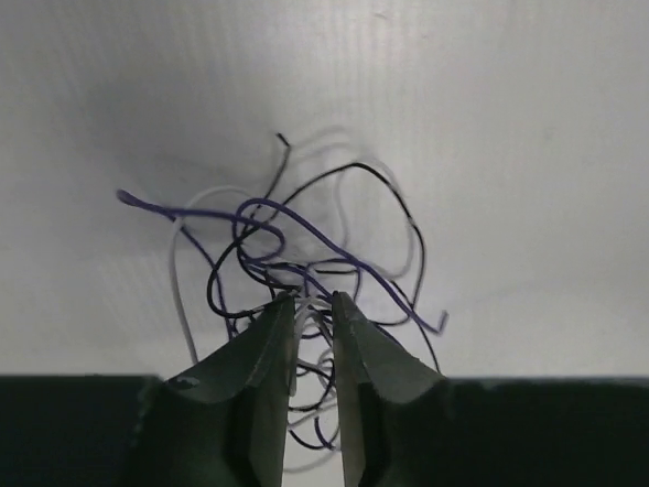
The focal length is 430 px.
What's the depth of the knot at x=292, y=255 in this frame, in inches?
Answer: 7
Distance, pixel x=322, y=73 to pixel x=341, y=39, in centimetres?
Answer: 1
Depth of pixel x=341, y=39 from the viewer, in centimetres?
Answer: 14
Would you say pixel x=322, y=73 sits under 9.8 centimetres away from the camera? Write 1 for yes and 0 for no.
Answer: 0
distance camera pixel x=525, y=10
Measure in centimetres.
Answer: 14
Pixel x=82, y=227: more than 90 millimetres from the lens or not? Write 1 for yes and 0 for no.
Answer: 1
